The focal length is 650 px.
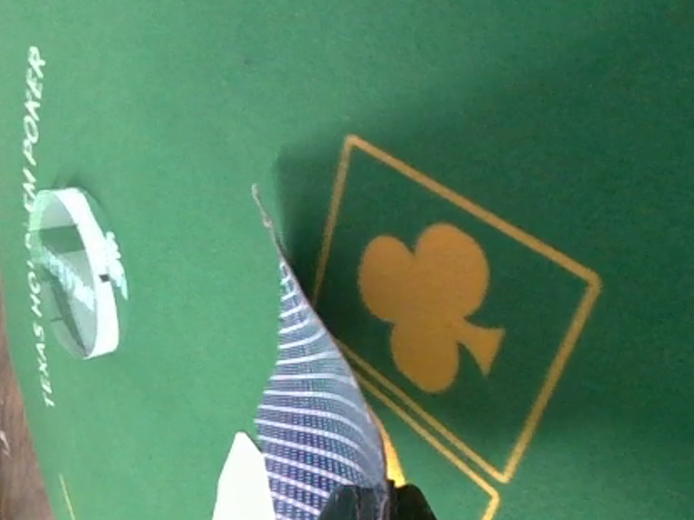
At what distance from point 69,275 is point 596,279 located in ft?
0.608

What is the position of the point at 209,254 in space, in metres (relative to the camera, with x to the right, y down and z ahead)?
(-0.035, -0.001, 0.170)

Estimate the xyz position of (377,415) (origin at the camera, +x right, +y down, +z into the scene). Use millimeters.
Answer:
(6, 32, 132)

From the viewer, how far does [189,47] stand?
15.8 centimetres

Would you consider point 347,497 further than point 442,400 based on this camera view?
No

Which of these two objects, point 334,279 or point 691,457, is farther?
point 334,279

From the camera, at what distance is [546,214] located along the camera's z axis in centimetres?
9.6

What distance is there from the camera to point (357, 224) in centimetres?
12.6

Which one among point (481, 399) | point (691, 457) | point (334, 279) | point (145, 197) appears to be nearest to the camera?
point (691, 457)

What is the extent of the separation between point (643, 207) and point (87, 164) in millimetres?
182

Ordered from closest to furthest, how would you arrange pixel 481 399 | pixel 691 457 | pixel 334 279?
pixel 691 457
pixel 481 399
pixel 334 279

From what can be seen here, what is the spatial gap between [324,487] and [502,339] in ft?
0.127

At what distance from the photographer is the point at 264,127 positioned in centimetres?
14.2

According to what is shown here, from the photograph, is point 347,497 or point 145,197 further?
point 145,197

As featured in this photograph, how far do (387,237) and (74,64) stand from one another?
0.140 m

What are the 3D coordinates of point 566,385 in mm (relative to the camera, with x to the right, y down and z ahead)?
(34, 19, 98)

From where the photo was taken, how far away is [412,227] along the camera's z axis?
0.380 ft

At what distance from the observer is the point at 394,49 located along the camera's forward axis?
111 mm

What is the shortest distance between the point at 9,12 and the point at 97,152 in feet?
0.254

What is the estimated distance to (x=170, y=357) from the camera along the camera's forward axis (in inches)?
7.82

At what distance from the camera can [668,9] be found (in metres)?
0.078

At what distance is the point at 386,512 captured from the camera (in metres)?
0.084

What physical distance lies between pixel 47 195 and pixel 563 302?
187 millimetres
